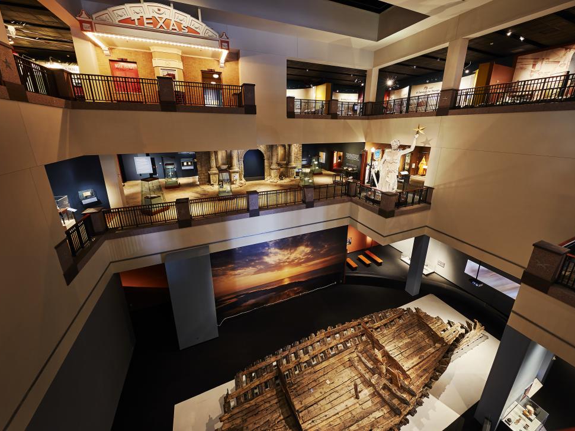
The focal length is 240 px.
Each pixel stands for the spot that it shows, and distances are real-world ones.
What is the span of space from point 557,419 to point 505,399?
264 centimetres

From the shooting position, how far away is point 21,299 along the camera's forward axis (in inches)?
159

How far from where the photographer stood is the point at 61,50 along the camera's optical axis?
12.3 metres

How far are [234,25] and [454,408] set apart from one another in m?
16.7

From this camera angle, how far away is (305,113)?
12.8 m

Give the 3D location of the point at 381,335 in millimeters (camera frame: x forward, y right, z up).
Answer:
(7842, 3048, -3881)

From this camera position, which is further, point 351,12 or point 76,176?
point 351,12

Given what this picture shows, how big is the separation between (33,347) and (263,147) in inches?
515

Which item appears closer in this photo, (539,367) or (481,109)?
(539,367)

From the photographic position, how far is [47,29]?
9.35 metres

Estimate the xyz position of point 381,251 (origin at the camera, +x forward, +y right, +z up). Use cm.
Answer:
(1615, 628, -239)

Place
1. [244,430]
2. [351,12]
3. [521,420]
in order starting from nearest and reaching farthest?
[244,430] → [521,420] → [351,12]

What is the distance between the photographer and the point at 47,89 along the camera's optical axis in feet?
21.1

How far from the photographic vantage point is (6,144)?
4.21 metres

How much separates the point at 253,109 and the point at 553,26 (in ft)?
40.1

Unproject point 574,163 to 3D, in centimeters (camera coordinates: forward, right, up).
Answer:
(673, 797, 145)

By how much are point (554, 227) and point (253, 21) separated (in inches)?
516

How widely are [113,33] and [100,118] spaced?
3106 millimetres

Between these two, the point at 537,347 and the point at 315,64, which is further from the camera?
the point at 315,64

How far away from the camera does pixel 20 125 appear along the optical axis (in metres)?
4.64

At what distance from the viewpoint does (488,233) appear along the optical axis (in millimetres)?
9077

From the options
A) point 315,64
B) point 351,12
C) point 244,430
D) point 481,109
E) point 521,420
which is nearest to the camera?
point 244,430

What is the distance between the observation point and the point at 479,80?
46.3 feet
